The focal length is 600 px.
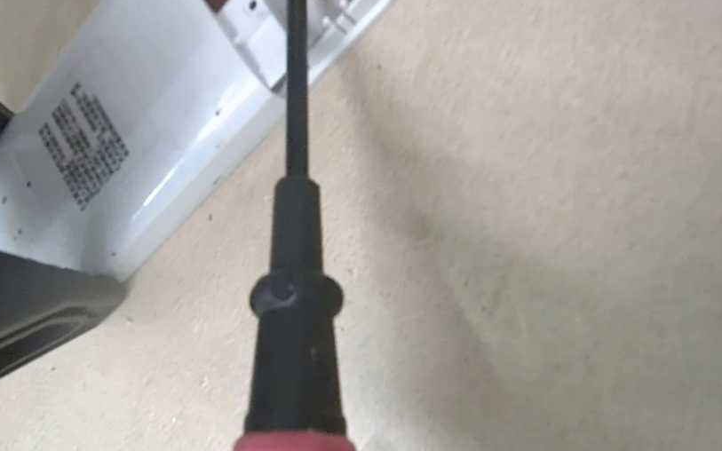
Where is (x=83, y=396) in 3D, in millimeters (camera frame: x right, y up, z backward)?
(-81, -47, -166)

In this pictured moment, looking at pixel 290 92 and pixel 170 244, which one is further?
pixel 170 244

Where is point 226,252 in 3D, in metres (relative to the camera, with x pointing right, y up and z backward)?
(-0.035, -0.006, -0.149)

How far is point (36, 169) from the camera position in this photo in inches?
5.86

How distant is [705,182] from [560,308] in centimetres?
3.2

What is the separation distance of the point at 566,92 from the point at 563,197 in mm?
19

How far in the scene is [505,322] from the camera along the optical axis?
125mm

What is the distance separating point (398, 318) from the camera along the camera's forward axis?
132mm

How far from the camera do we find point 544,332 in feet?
0.400

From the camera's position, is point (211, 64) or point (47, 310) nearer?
point (47, 310)

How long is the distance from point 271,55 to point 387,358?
0.222 feet

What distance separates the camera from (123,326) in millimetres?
161

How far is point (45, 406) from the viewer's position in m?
0.172

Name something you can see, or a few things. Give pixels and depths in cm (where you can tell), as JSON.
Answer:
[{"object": "white remote control", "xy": [147, 132], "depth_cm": 13.9}, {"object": "screwdriver", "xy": [290, 215]}]

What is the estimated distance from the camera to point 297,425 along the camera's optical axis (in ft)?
0.280

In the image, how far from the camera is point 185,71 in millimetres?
136

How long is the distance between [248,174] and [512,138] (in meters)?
0.062

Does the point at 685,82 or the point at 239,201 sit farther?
the point at 239,201
